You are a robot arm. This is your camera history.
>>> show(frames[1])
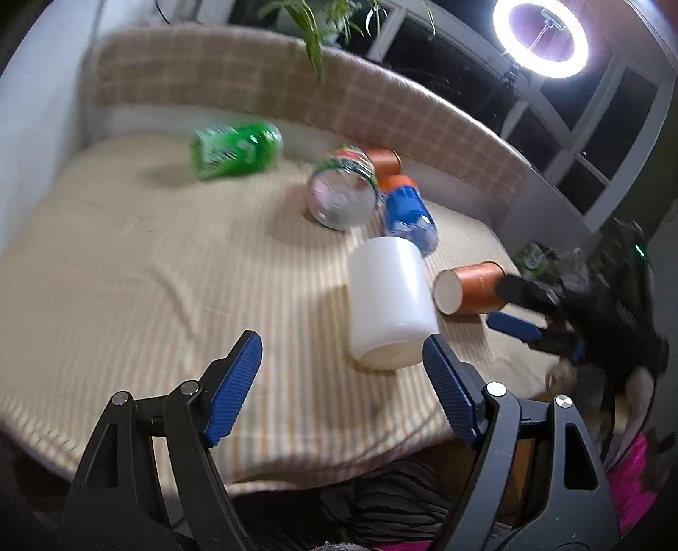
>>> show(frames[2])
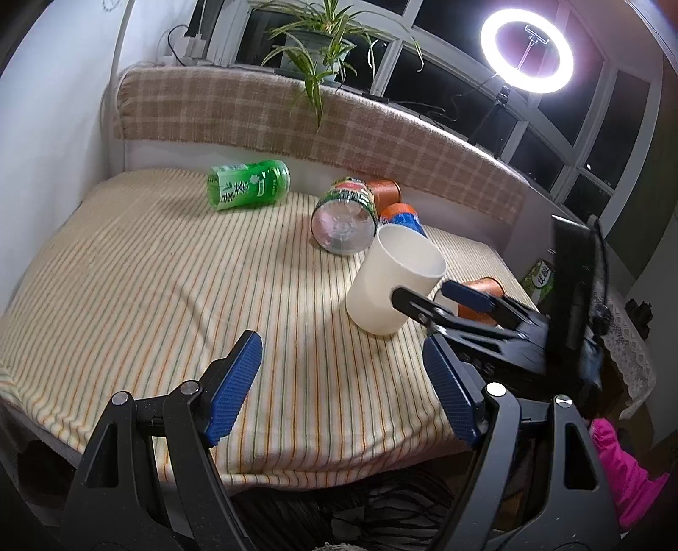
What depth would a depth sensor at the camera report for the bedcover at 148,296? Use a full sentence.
The distance from the camera to the bedcover at 148,296 is 206 mm.
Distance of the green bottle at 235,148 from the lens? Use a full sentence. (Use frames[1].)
In camera coordinates, the green bottle at 235,148 has a depth of 286 mm.
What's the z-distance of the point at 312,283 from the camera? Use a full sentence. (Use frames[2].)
The z-distance from the camera to the point at 312,283 is 300 mm.
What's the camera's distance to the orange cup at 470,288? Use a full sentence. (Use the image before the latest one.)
Looking through the camera, the orange cup at 470,288 is about 270 mm away.
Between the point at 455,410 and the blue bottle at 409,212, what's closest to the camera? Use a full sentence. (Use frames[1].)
In the depth comparison of the point at 455,410 and the blue bottle at 409,212, the closer one is the point at 455,410.
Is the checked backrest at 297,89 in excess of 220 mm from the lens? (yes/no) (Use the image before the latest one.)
Yes
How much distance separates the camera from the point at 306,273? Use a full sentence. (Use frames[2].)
Relative to the camera, the point at 306,273 sits at a depth of 309 mm.
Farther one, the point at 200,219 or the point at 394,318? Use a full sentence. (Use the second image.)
Given the point at 200,219 and the point at 394,318, the farther one from the lens is the point at 200,219.
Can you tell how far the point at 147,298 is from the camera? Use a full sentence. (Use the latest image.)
The depth of the point at 147,298 is 205 mm.
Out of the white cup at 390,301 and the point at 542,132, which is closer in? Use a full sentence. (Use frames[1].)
Between the white cup at 390,301 and the point at 542,132, the lens is nearest to the white cup at 390,301.
